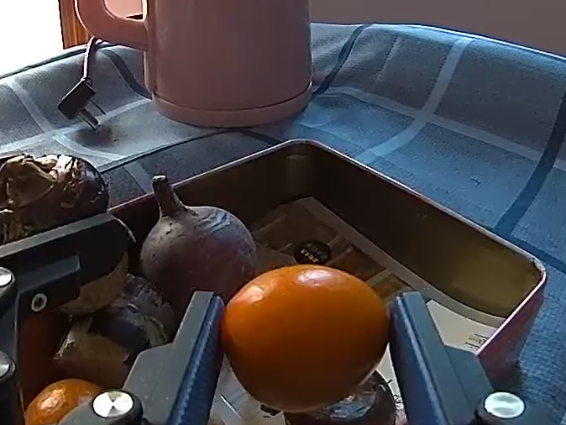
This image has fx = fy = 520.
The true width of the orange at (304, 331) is 36 millimeters.
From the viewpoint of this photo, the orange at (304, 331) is 105 millimeters away.
